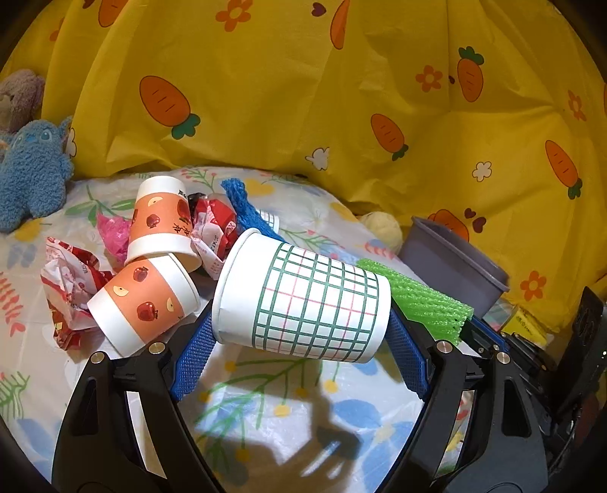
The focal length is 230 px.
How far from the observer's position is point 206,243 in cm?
17.4

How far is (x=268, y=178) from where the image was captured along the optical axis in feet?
1.56

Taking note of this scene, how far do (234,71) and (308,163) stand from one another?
0.831ft

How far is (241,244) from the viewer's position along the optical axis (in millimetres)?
103

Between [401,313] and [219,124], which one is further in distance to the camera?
[219,124]

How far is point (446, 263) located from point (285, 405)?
0.33 m

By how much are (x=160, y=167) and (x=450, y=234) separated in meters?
0.69

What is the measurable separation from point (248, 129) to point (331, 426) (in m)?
0.48

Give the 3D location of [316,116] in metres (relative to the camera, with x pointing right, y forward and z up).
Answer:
(0.032, 0.400, 0.243)

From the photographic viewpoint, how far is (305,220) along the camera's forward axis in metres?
0.40

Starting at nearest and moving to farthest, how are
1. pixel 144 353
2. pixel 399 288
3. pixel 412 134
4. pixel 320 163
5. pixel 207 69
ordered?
pixel 144 353 → pixel 399 288 → pixel 207 69 → pixel 320 163 → pixel 412 134

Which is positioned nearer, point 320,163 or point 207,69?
point 207,69

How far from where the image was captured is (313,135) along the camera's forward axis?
42.8 centimetres

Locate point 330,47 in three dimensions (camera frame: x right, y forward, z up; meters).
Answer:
(0.054, 0.299, 0.343)

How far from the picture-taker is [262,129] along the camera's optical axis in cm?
41.4

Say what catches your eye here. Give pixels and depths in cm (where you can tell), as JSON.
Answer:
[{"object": "blue plush", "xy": [34, 171]}, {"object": "pink scrap", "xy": [114, 231], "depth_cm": 17.8}, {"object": "blue foam net", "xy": [243, 209]}, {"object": "green grid", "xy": [304, 300], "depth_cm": 9.3}, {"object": "cream ball", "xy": [383, 228], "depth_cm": 53.3}]

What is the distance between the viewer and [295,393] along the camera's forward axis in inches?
6.25

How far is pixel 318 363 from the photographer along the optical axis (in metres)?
0.19
